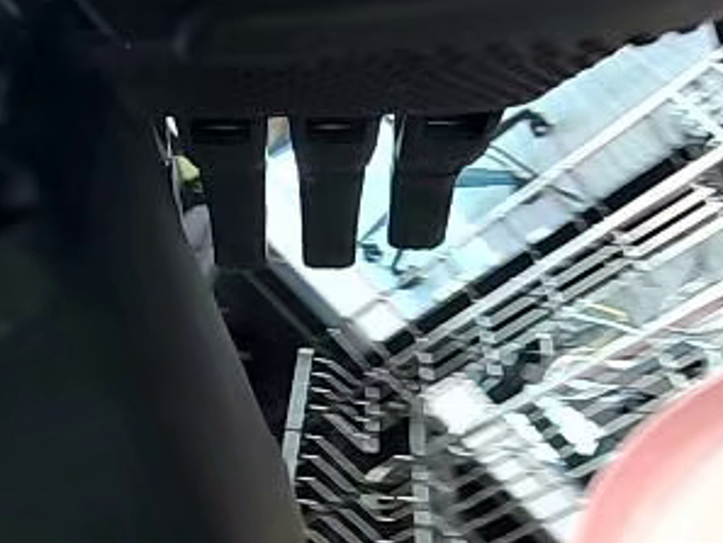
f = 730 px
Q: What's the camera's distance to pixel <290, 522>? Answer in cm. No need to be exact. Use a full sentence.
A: From the lens, pixel <290, 522> is about 7 cm away.
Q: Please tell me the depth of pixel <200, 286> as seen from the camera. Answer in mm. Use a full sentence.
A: Pixel <200, 286> lies at roughly 60 mm from the camera.
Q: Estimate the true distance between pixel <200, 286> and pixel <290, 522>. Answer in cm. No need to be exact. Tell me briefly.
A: Straight-line distance, pixel <200, 286> to pixel <290, 522>: 3 cm.
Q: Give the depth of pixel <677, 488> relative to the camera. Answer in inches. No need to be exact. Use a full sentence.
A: The camera is separated from pixel <677, 488> by 12 in.
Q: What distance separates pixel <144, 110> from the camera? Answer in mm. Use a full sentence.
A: Pixel <144, 110> has a depth from the camera of 60 mm.
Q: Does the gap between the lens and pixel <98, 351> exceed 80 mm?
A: no
